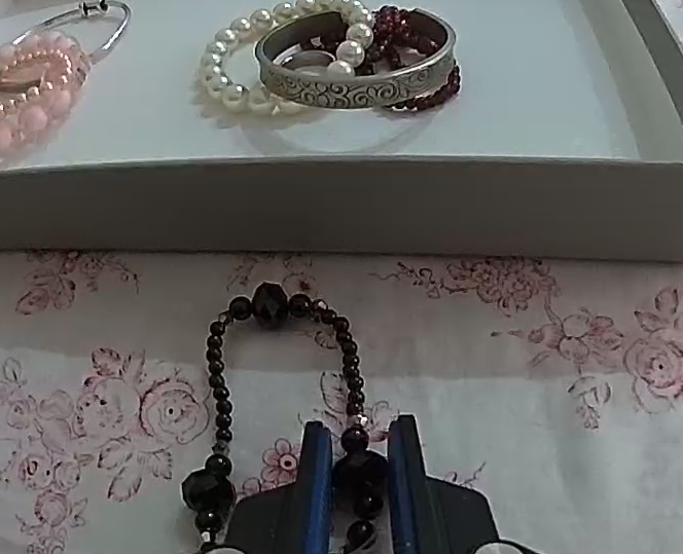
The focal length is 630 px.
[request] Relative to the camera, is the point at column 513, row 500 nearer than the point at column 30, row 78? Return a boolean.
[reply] true
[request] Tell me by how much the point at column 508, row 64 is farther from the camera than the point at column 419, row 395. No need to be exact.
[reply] Looks like 8 centimeters.
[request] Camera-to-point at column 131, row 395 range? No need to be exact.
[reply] Maybe 14 centimeters.
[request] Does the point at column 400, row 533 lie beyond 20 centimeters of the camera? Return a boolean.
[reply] false
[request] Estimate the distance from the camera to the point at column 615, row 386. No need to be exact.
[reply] Roughly 13 centimeters.
